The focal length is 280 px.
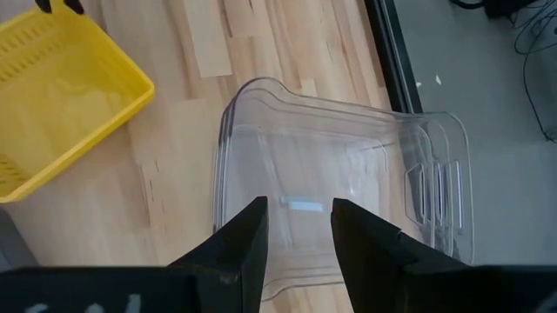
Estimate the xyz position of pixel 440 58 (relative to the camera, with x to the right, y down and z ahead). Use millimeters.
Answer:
(1040, -630, 1774)

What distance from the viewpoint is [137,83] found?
28.3cm

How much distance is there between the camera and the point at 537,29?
7.244ft

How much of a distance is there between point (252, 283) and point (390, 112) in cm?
44.9

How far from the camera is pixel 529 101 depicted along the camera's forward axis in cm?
207.0

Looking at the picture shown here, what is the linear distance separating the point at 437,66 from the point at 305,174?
1.779m

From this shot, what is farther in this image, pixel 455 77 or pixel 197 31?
pixel 455 77

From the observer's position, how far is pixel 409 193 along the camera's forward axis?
18.01 inches

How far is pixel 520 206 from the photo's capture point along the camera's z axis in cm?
188.7

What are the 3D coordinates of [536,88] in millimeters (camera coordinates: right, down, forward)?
(1972, -529, 2120)

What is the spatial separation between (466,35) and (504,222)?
4.168ft

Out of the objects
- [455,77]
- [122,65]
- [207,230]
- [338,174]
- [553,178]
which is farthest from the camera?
[553,178]

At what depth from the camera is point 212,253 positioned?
64 millimetres

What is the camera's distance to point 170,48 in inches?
13.48

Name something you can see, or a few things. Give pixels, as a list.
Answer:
- clear basket [339,156]

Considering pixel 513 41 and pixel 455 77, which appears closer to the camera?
pixel 455 77

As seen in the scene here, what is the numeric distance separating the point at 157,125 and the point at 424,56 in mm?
1843

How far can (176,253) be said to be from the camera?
0.314 m
